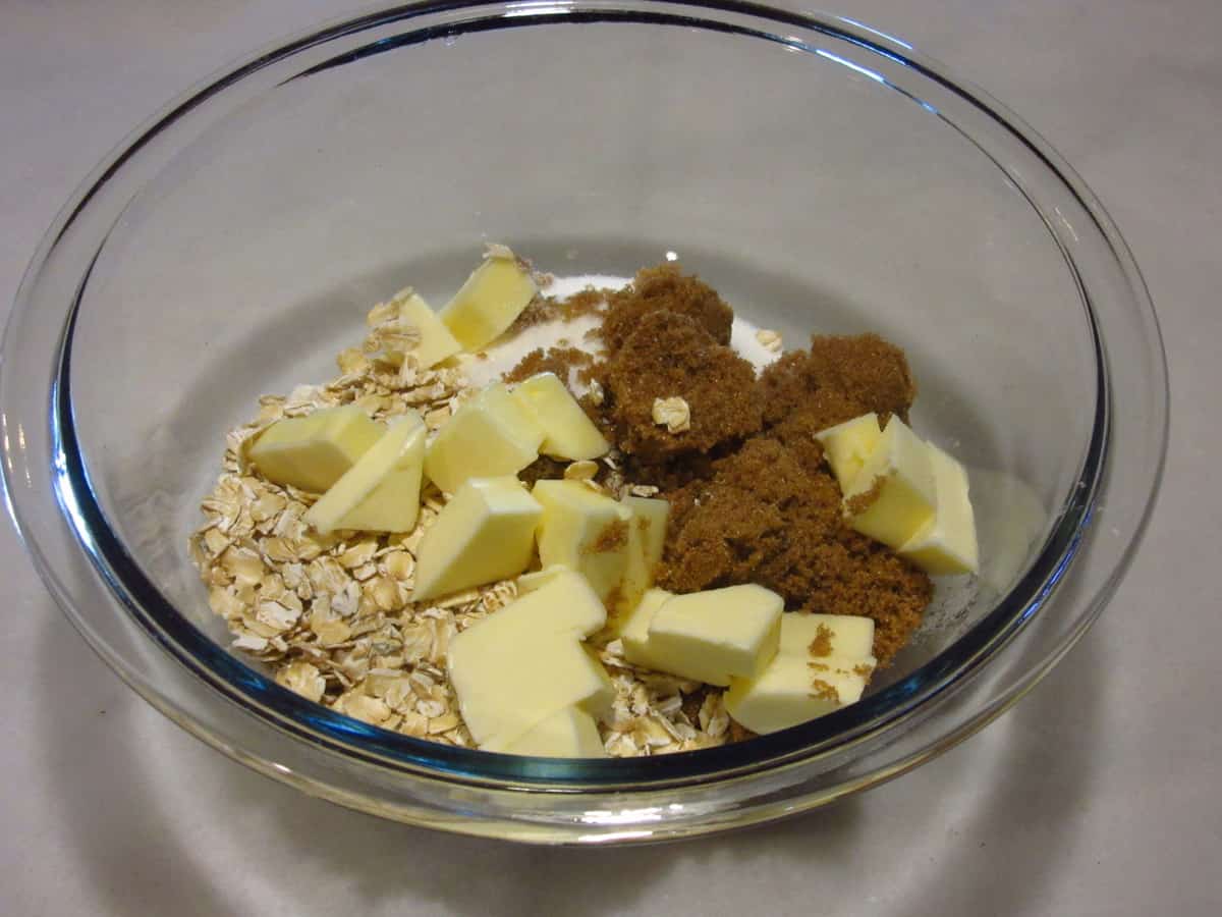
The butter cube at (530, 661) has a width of 1.3 inches.
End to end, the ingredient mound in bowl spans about 7.5 inches.
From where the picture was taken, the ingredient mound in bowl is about 13.1 inches away.
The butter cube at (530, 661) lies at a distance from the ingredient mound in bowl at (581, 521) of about 1.5 inches.
